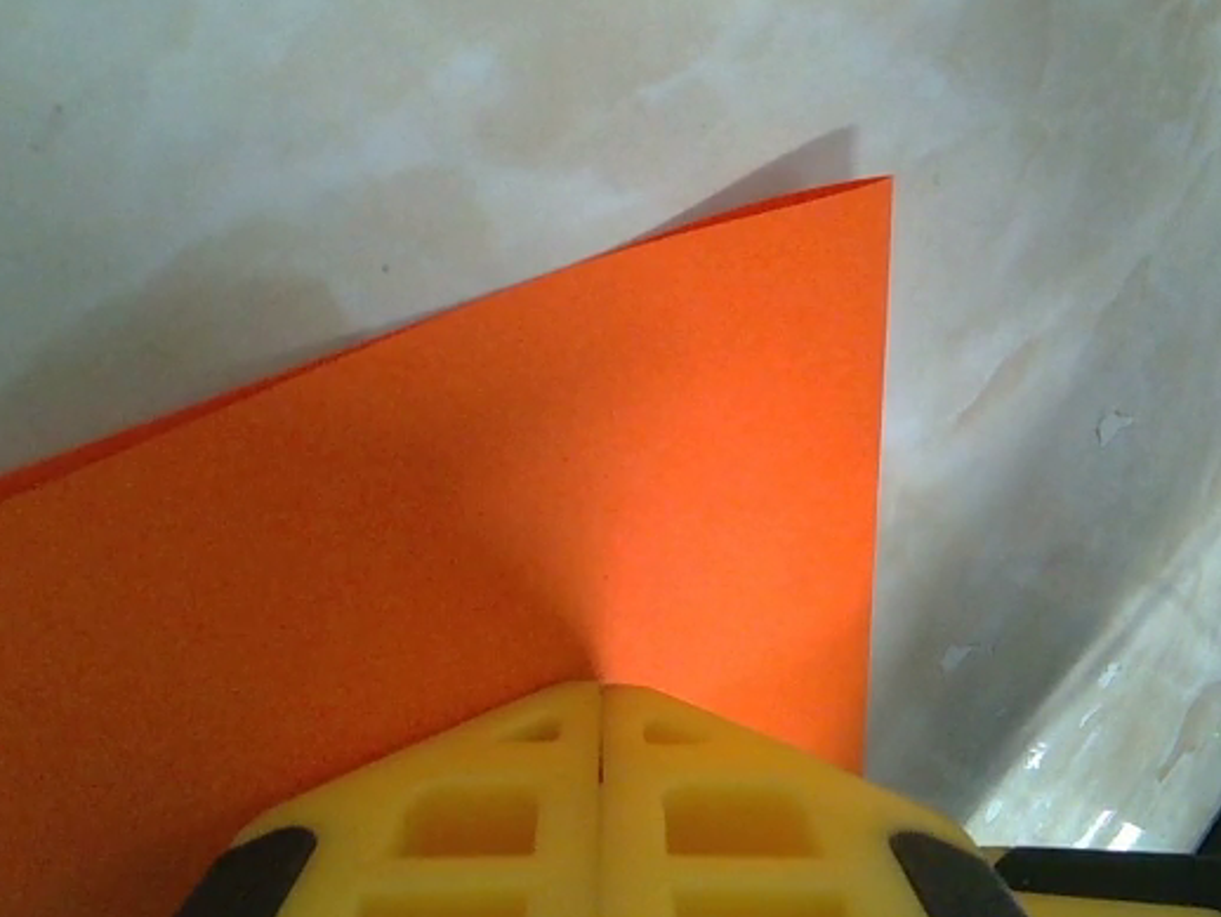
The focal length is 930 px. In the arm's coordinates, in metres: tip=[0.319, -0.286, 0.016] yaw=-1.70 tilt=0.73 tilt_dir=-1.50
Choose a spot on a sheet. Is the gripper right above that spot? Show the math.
Sheet: pixel (444, 529)
Going straight down, the gripper lands at: (596, 729)
Error right in the image ≈ -0.017 m
Error up in the image ≈ 0.029 m
Image right, in the arm's axes = (cos(yaw), sin(yaw)) = (cos(-1.70), sin(-1.70)) = (-0.129, -0.992)
Image up, in the arm's axes = (-sin(yaw), cos(yaw)) = (0.992, -0.129)
Move = error right × image right + error up × image up = -0.017 × (-0.129, -0.992) + 0.029 × (0.992, -0.129) = (0.031, 0.013) m
Target = tip + move = (0.319, -0.286) + (0.031, 0.013) = (0.350, -0.273) m
Distance to move = √(0.031² + 0.013²) = 0.034 m
Lined up (within 0.02 m)? 0.034 ≥ 0.02, so no
